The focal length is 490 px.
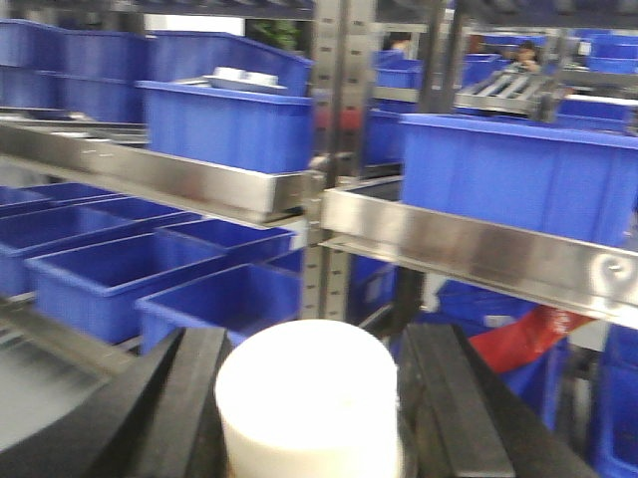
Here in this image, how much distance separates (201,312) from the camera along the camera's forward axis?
3.985ft

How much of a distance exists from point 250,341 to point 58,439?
0.147 feet

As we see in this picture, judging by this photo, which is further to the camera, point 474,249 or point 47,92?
point 47,92

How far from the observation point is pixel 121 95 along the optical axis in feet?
5.307

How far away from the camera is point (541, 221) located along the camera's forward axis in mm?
698

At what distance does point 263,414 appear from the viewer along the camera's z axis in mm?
87

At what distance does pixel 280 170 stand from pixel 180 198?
0.263 meters

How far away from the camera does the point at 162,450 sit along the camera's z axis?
77 mm

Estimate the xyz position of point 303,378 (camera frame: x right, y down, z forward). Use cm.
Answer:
(-0.1, 3.2, 9.8)

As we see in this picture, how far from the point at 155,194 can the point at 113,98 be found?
0.679m

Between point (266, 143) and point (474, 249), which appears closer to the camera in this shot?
point (474, 249)

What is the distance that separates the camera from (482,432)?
75mm

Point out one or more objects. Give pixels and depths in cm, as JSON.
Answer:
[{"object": "white cylindrical valve", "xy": [310, 408], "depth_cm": 9.0}]

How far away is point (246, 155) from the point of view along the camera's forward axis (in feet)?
3.248

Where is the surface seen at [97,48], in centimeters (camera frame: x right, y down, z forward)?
(-67.9, -54.7, 161.0)

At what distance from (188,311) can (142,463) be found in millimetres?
1165

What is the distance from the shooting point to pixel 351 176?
3.392 feet

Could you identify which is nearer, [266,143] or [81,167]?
[266,143]
